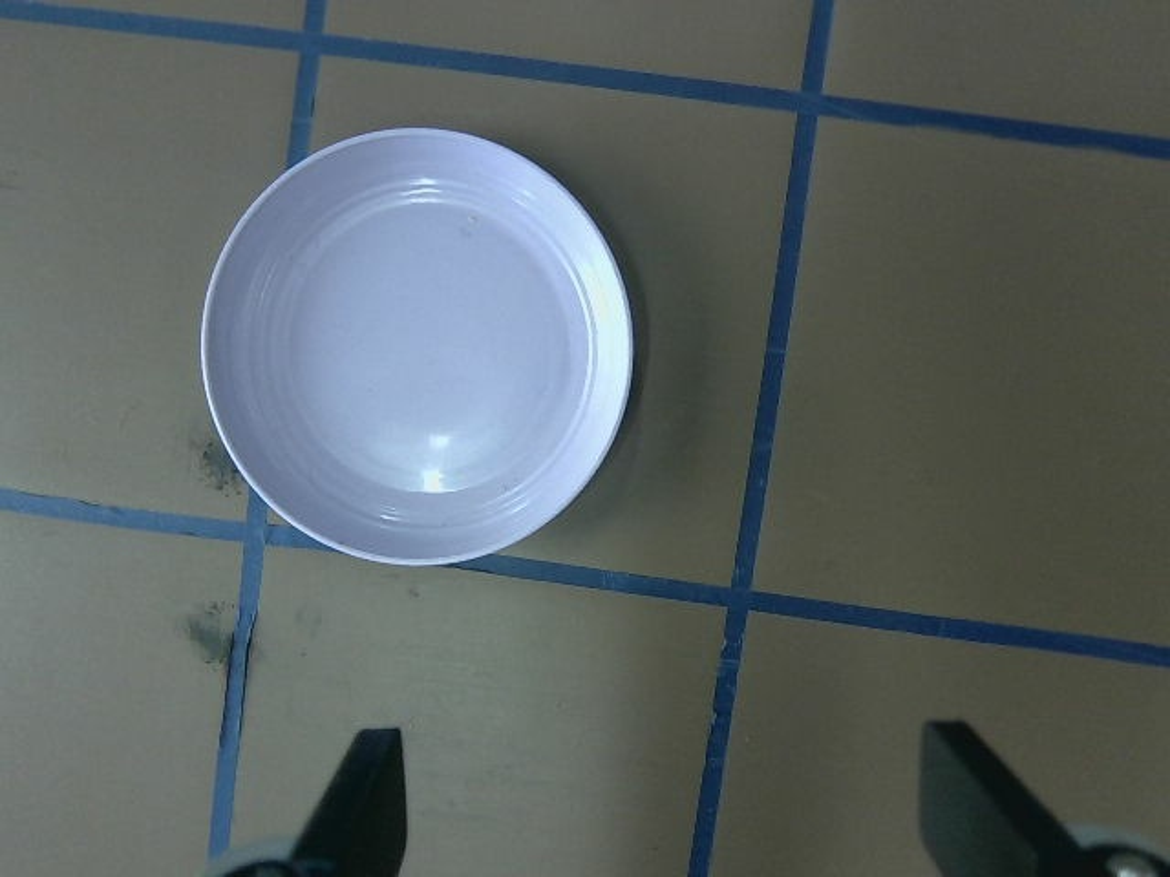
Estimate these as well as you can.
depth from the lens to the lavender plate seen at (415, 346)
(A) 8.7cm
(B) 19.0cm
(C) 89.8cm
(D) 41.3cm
D
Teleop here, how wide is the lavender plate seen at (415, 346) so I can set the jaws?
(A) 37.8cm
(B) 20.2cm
B
